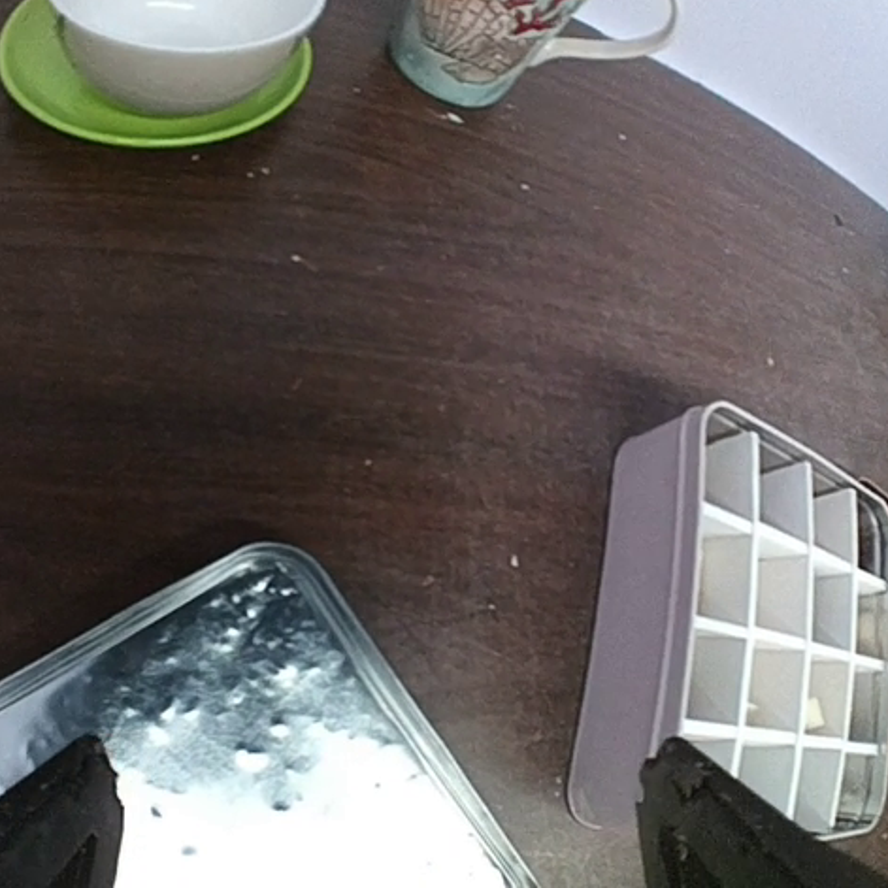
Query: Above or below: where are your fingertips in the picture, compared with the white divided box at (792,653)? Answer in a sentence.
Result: In the picture, the fingertips are below the white divided box at (792,653).
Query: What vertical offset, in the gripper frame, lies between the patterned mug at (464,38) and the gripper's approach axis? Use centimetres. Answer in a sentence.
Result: Go 17 cm up.
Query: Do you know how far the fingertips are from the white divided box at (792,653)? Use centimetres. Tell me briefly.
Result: Approximately 24 cm.
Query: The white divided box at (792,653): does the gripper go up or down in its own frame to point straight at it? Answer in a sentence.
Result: Move down.
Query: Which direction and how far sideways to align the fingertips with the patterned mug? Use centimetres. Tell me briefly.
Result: About 4 cm right.
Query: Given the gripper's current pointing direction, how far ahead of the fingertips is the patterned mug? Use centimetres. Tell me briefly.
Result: 27 cm more.
